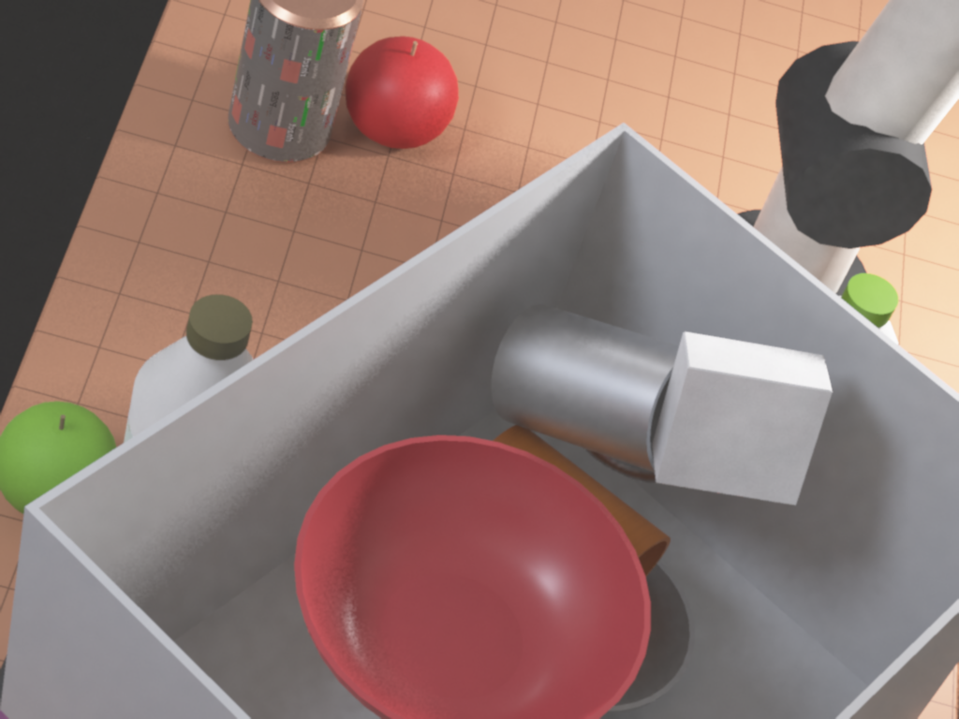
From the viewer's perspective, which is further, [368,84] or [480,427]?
[368,84]

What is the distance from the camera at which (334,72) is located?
1367 millimetres

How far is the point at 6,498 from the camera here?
1190 millimetres

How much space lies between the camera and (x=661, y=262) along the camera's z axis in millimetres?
1209

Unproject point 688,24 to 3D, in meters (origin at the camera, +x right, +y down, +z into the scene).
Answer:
(0.147, -0.236, 1.592)

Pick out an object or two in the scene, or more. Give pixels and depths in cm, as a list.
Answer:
- can [291,76]: 135.6 cm
- bowl [470,585]: 108.1 cm

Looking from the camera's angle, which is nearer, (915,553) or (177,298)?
(915,553)

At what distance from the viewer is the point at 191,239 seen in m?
1.361

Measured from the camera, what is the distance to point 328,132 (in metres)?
1.417

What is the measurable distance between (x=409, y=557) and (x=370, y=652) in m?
0.058

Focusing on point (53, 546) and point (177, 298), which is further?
point (177, 298)

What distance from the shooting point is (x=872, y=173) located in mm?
1281

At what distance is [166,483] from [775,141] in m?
0.640

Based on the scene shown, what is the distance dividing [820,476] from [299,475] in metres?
0.278

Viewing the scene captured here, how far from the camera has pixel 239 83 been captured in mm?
1389

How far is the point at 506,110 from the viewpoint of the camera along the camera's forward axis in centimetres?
149.4

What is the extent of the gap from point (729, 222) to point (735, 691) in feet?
0.865

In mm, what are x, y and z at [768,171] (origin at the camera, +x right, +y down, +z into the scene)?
(193, -126, 1513)
